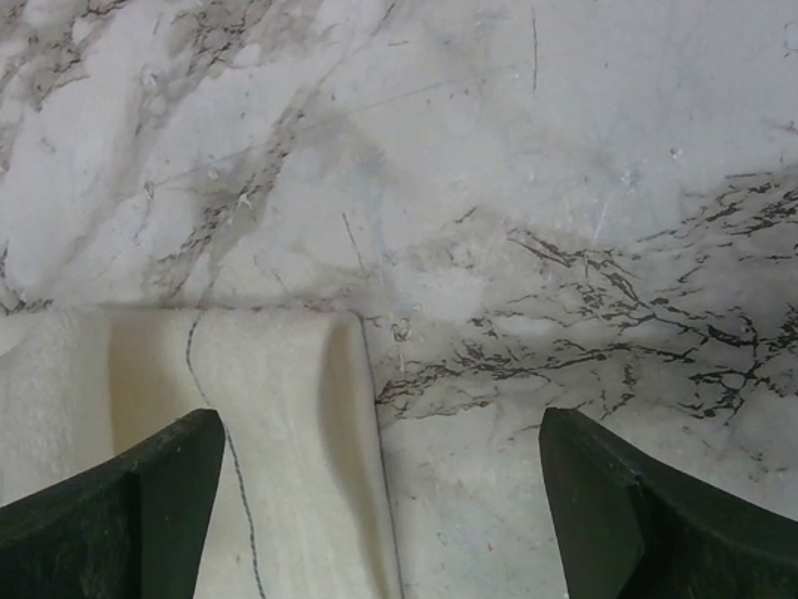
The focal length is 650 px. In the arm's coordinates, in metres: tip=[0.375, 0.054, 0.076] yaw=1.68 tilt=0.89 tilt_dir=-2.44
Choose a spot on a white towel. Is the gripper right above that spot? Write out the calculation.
White towel: pixel (278, 552)
Going straight down, the gripper lands at: (501, 371)
Offset right in the image ≈ -0.080 m
Offset up in the image ≈ -0.076 m
Image right, in the arm's axes = (cos(yaw), sin(yaw)) = (cos(1.68), sin(1.68)) = (-0.109, 0.994)
Image up, in the arm's axes = (-sin(yaw), cos(yaw)) = (-0.994, -0.109)
Move = offset right × image right + offset up × image up = -0.080 × (-0.109, 0.994) + (-0.076) × (-0.994, -0.109) = (0.084, -0.071) m
Goal = tip + move = (0.375, 0.054) + (0.084, -0.071) = (0.459, -0.017) m
Length of the move = √(0.084² + (-0.071)²) = 0.110 m
Lined up (within 0.02 m)? 0.110 ≥ 0.02, so no
